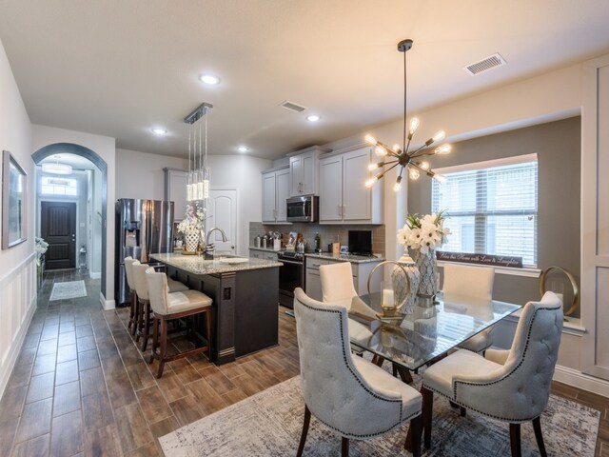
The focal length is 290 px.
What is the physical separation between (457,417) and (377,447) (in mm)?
707

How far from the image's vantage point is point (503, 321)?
3.11 metres

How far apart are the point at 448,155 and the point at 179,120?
3.59 metres

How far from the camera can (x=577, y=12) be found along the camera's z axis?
193 cm

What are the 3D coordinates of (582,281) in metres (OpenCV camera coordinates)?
(2.42, 0.46, 2.52)

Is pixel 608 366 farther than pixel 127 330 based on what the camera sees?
No

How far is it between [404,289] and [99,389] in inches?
102

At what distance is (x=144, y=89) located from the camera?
3068 mm

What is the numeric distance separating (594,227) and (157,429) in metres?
3.74

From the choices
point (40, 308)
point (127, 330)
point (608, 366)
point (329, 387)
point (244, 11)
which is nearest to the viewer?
point (329, 387)

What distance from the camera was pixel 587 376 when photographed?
249 centimetres

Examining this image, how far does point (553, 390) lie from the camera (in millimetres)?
2490

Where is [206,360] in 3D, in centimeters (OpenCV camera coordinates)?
(-100, 134, 295)

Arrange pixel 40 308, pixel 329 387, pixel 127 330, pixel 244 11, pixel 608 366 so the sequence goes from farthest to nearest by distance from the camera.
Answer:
pixel 40 308
pixel 127 330
pixel 608 366
pixel 244 11
pixel 329 387

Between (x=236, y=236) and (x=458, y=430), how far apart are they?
4.72m

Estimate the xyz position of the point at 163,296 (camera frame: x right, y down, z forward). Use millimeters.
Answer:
(-1276, 614, 2617)

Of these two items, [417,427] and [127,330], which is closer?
[417,427]

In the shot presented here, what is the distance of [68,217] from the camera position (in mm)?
8578

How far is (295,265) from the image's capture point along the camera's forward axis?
469 cm

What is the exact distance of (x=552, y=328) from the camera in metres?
1.47

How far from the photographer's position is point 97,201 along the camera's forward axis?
734cm

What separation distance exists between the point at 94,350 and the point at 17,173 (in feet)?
6.51
